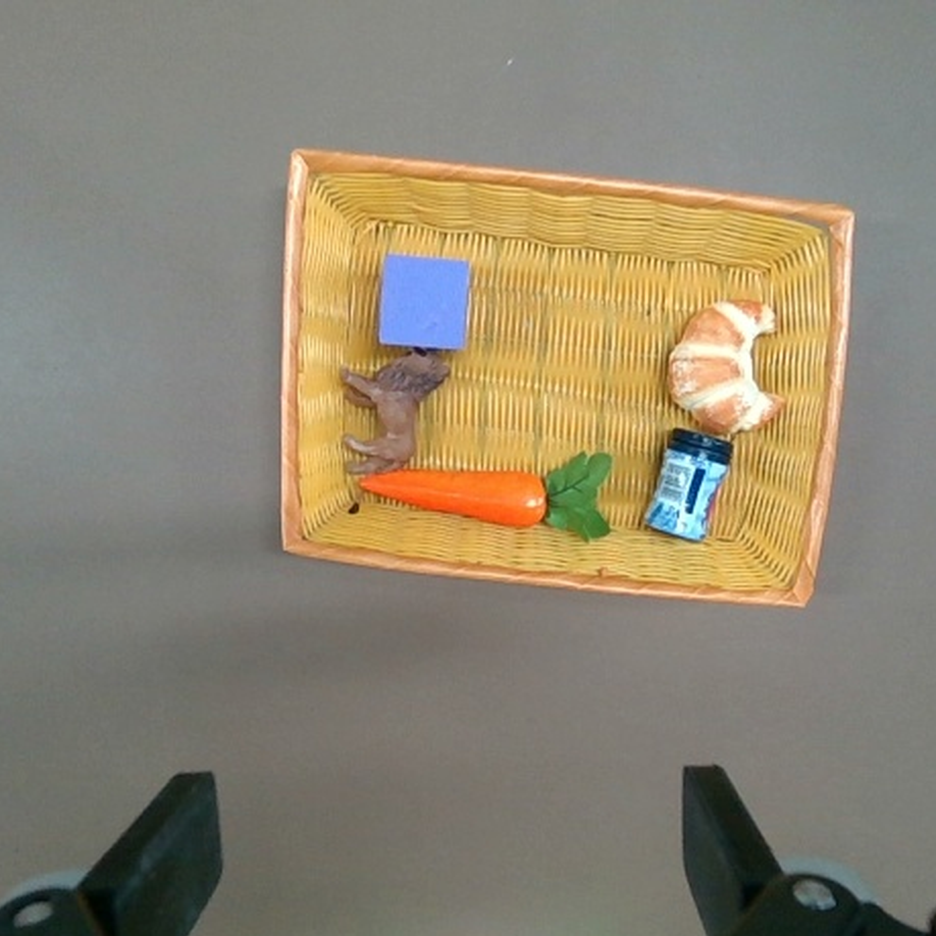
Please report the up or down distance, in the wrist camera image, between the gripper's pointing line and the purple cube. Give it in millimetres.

154 up

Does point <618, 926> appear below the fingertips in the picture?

yes

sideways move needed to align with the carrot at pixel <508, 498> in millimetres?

17 right

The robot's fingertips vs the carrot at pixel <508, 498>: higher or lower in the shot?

lower

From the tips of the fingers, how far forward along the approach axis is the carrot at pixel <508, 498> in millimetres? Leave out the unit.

435

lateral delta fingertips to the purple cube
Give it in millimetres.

40 left

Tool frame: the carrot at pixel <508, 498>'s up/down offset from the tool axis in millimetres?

5 up

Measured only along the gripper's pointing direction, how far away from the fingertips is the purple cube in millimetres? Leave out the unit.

400

